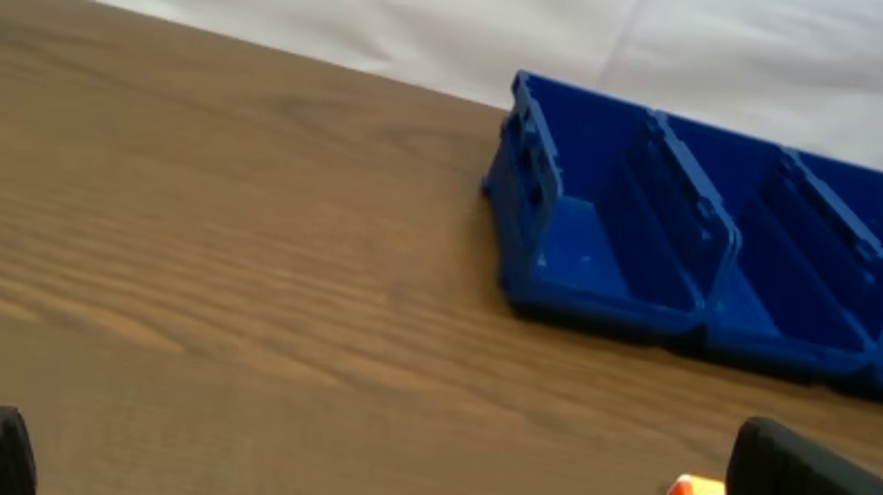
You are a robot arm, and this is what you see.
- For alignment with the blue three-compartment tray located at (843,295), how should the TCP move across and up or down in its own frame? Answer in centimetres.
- The alignment correction needed for the blue three-compartment tray located at (843,295) in the end effector's frame is 25.0 centimetres right and 15.7 centimetres down.
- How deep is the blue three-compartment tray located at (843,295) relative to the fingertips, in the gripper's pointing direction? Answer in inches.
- The along-axis distance from the fingertips to the blue three-compartment tray located at (843,295) works out to 11.0 inches.
